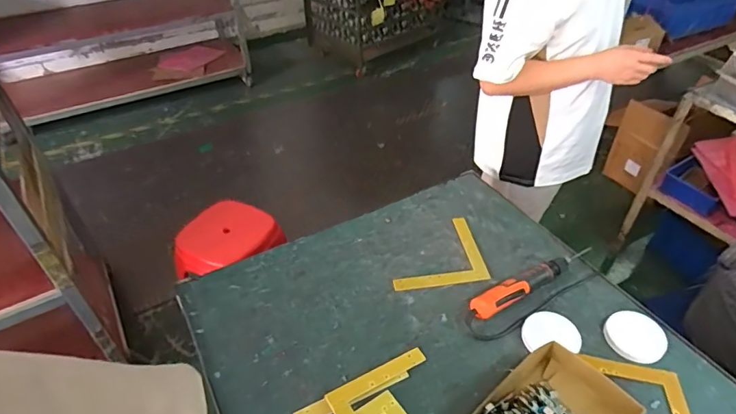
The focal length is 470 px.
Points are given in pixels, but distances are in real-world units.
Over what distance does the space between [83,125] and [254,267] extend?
2123 millimetres

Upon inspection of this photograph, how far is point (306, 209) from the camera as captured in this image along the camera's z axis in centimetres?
230.0

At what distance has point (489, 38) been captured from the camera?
38.63 inches

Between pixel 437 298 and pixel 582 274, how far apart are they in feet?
0.983

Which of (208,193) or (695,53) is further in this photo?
(695,53)

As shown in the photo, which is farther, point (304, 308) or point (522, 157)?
point (522, 157)

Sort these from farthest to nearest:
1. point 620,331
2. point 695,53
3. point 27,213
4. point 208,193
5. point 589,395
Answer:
point 695,53, point 208,193, point 27,213, point 620,331, point 589,395

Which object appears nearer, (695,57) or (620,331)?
(620,331)

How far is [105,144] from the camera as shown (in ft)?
8.189

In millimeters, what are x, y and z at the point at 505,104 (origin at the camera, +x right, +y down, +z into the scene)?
(363, -271, 1243)

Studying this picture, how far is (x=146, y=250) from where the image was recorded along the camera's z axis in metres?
2.086

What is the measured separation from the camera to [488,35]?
3.223 feet

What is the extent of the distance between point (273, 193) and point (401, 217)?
1352mm

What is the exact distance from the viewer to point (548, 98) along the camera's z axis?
1093 millimetres

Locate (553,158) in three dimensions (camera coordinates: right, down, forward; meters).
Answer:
(0.461, -0.121, 1.168)

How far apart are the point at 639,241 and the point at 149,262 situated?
208.3cm

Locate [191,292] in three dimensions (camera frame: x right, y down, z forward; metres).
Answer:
(-0.346, 0.168, 0.918)

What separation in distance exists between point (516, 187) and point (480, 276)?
1.329 ft

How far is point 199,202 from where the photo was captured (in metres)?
2.059

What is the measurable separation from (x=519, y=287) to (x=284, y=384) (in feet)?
1.492

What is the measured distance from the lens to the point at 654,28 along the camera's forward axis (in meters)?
2.180

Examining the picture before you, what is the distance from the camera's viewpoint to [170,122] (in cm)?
266.1

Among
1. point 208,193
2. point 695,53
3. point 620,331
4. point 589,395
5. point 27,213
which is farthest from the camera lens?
point 695,53
